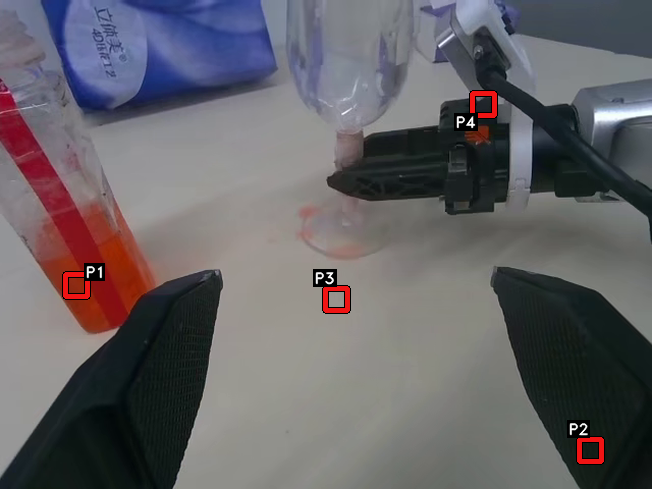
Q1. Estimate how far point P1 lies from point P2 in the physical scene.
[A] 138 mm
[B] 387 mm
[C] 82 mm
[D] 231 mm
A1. [D]

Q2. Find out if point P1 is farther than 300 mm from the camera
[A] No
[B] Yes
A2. [A]

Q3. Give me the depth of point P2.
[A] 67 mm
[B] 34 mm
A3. [A]

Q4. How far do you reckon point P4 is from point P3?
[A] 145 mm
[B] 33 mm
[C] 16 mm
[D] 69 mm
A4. [A]

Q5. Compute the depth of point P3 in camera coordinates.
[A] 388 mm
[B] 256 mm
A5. [B]

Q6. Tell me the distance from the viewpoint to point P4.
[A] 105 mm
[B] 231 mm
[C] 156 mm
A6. [B]

